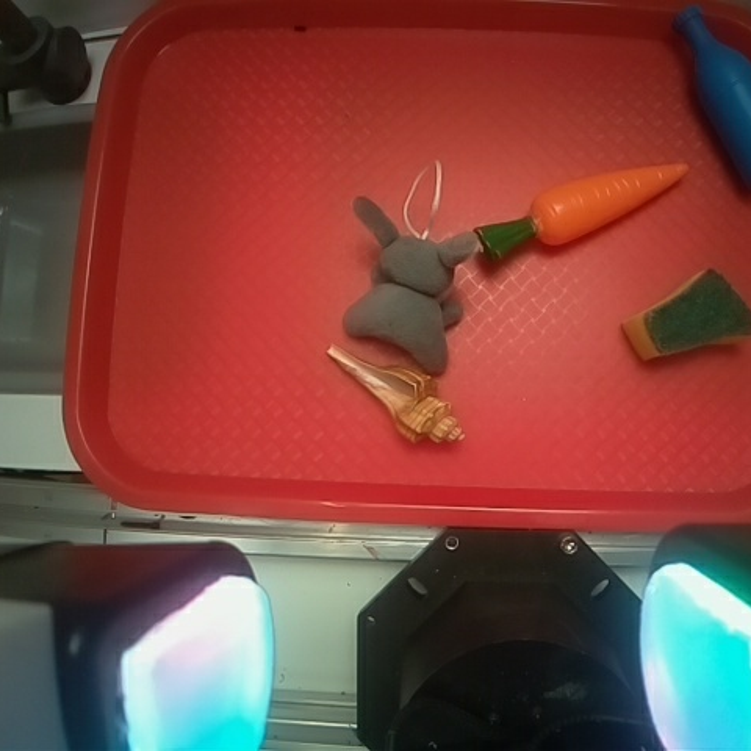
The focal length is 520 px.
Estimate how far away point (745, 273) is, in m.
0.290
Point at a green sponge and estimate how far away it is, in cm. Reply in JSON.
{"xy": [704, 313], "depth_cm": 26.5}
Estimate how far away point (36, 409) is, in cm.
29.1
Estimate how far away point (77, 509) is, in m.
0.287
